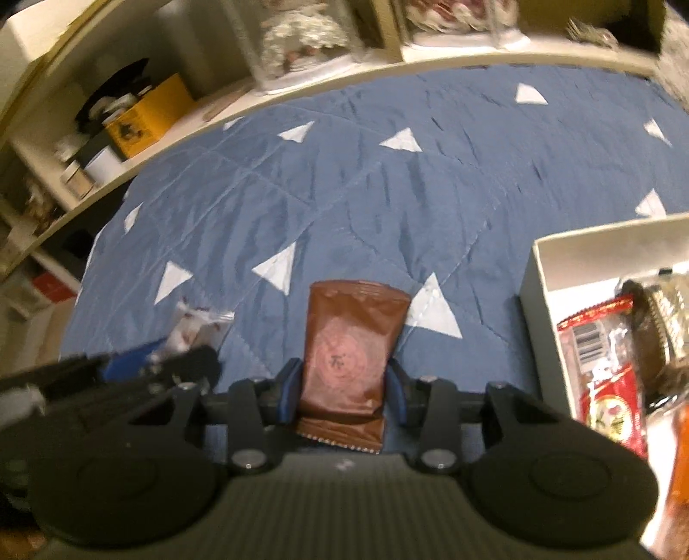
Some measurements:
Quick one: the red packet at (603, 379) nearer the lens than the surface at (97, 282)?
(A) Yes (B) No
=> A
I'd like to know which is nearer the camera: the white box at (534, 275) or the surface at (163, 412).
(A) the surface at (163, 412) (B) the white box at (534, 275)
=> A
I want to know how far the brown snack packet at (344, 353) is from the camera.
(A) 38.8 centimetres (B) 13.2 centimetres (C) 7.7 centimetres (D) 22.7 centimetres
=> B
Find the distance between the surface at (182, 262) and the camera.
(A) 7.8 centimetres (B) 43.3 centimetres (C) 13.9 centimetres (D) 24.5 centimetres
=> D
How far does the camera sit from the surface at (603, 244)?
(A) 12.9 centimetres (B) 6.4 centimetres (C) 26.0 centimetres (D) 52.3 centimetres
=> A
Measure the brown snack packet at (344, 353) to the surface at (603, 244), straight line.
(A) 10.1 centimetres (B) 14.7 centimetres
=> B
